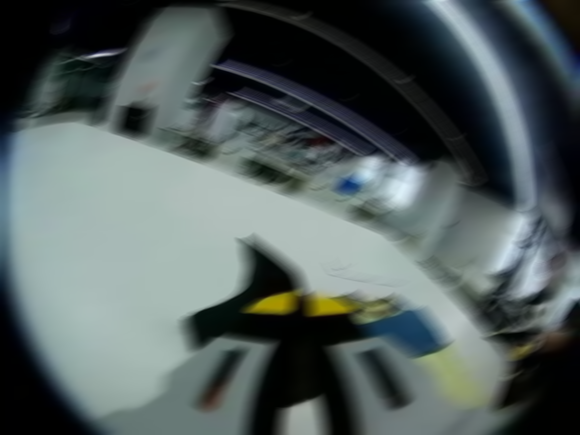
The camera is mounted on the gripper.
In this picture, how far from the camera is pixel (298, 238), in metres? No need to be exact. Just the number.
0.54
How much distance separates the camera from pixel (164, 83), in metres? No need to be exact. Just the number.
1.43
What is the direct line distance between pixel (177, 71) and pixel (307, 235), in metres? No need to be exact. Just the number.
2.56
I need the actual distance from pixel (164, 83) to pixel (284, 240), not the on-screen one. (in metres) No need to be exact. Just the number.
2.41
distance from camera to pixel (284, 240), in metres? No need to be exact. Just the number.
0.48
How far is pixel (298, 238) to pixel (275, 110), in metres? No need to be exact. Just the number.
6.19
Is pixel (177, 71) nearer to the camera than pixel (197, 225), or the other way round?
pixel (197, 225)
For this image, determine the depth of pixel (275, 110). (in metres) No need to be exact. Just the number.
5.63
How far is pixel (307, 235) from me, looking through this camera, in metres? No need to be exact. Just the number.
0.59
